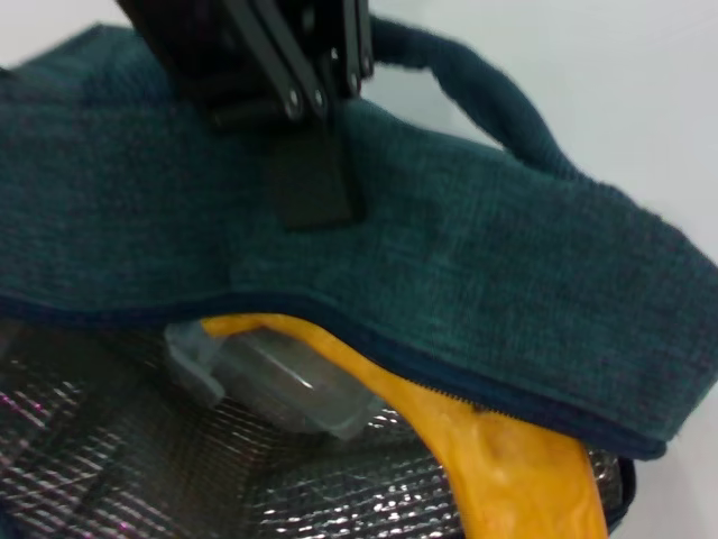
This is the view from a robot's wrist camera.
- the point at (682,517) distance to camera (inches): 13.5
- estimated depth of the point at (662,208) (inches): 15.0
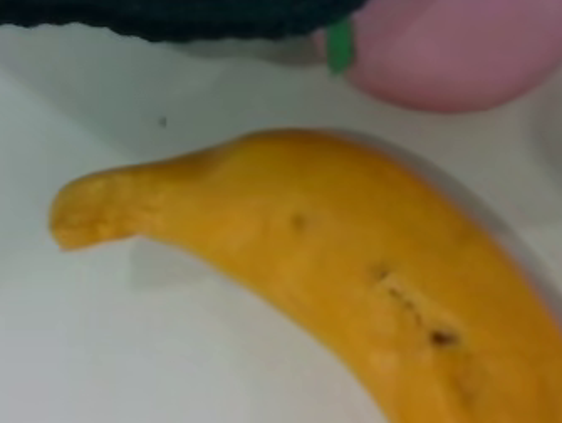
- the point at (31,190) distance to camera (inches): 8.4
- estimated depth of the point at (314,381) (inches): 7.9
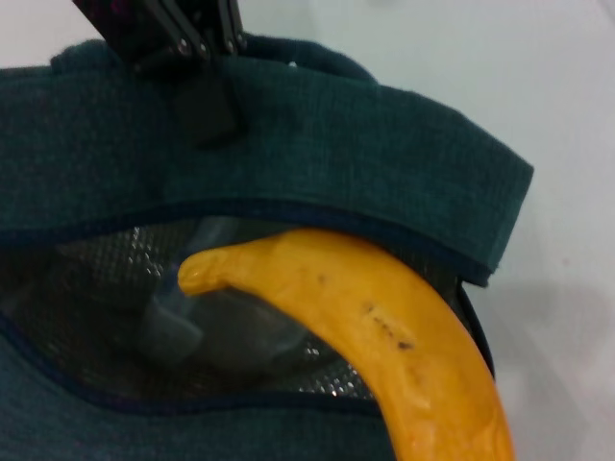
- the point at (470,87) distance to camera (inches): 17.4
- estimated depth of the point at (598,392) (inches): 14.5
